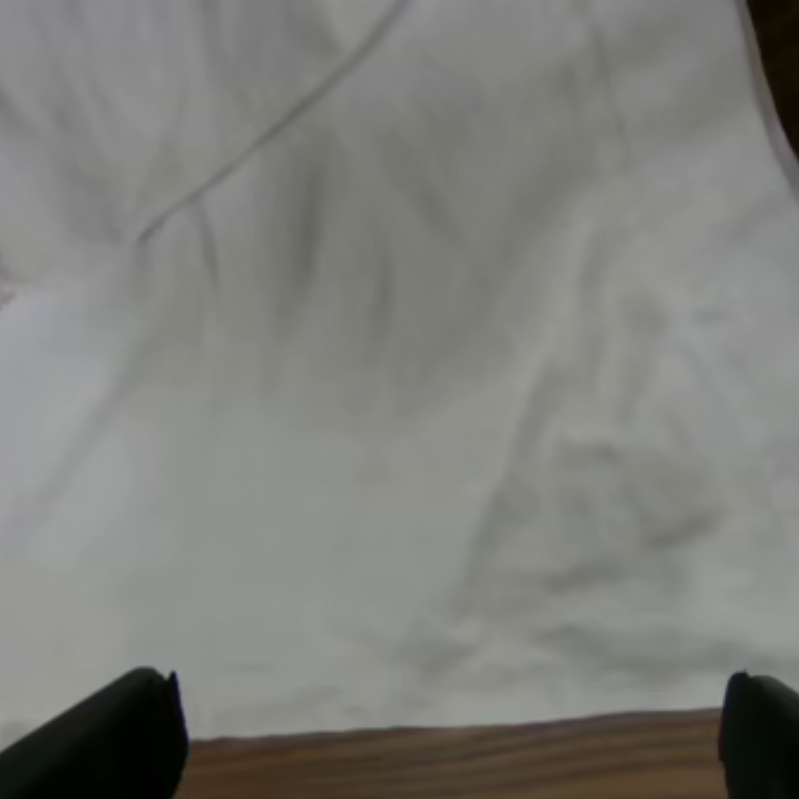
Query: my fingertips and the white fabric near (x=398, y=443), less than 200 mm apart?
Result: yes
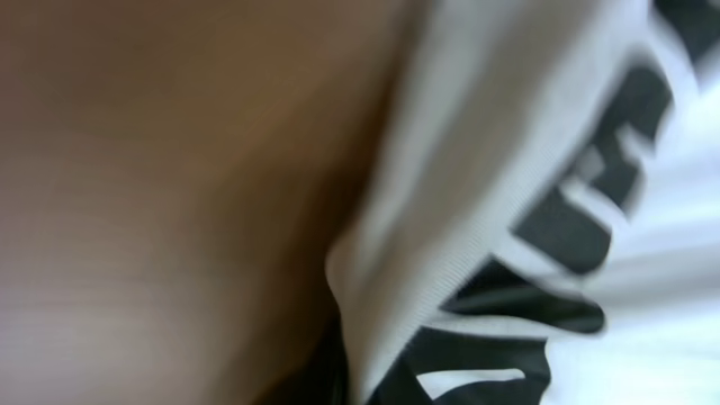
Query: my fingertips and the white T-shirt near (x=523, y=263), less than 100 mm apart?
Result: yes
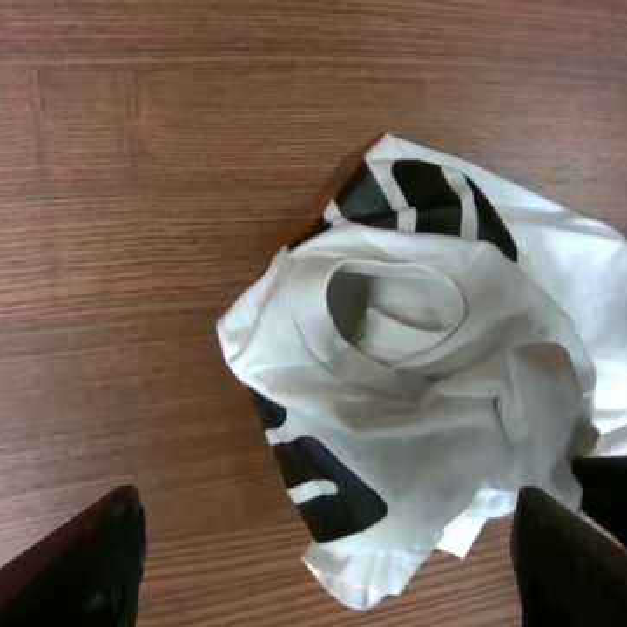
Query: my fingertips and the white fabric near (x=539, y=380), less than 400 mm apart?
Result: yes
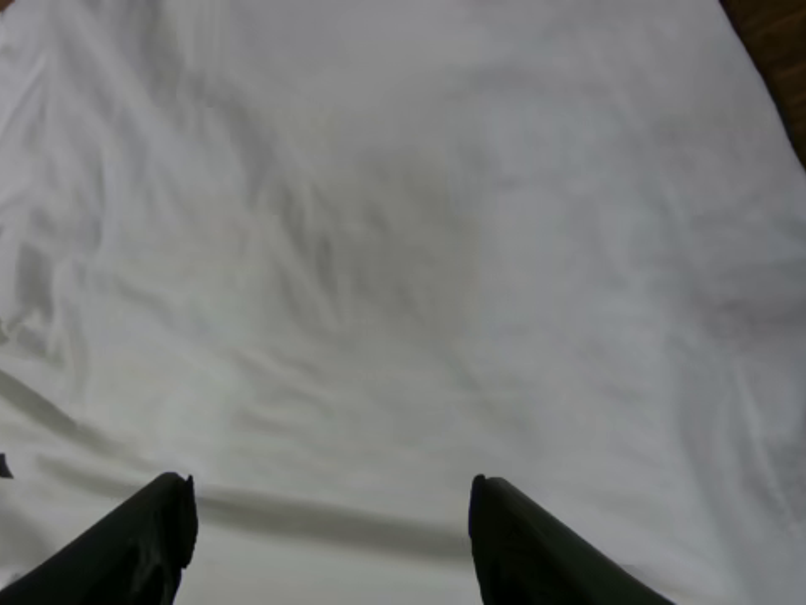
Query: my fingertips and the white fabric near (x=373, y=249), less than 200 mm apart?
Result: yes
